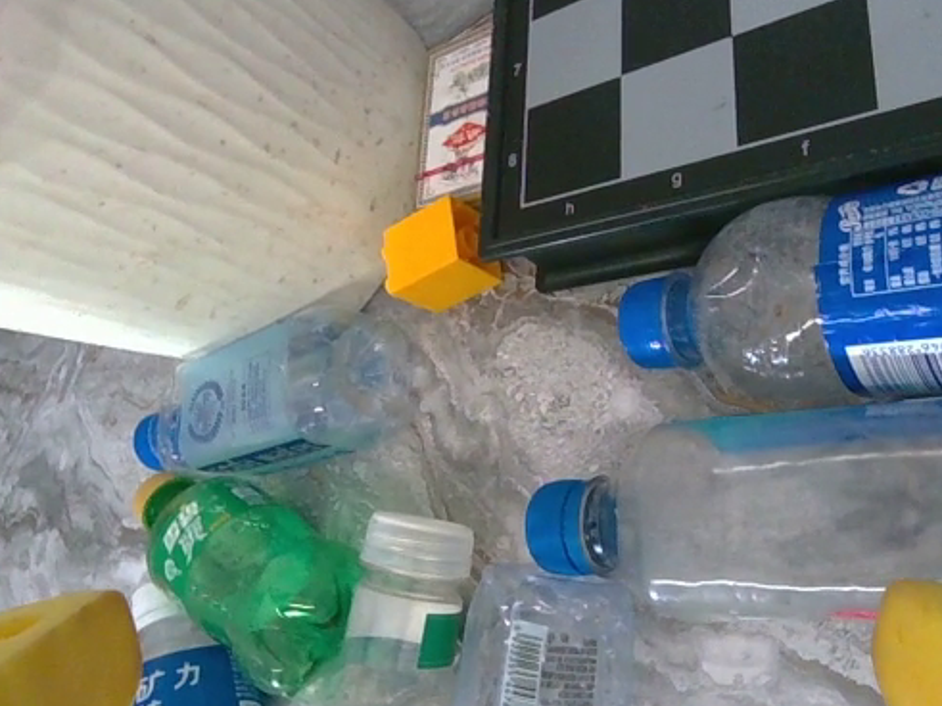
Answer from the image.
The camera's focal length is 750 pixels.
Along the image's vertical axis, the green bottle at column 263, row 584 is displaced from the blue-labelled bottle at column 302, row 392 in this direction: down.
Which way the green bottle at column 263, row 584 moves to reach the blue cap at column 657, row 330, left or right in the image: right.
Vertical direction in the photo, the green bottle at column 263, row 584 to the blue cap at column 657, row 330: up.
